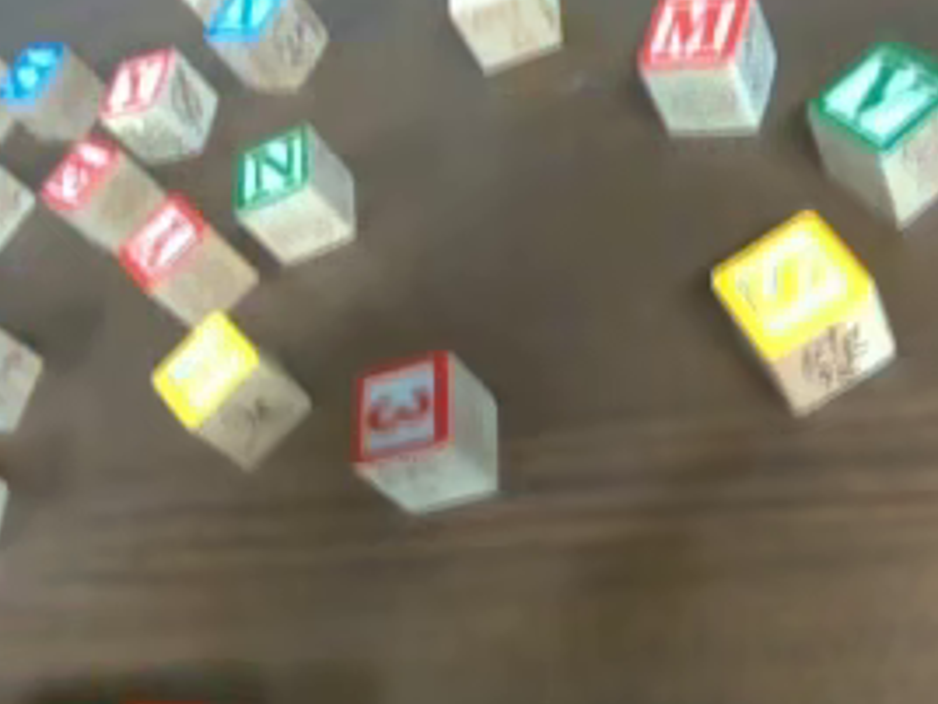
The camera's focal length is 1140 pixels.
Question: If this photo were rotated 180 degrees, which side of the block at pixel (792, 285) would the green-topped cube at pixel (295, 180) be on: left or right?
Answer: right

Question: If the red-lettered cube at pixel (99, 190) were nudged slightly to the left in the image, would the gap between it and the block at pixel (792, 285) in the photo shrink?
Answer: no

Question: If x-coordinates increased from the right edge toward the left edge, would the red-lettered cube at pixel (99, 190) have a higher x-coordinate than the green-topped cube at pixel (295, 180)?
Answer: yes

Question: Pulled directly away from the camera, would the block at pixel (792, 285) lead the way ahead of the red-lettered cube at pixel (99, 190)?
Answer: no

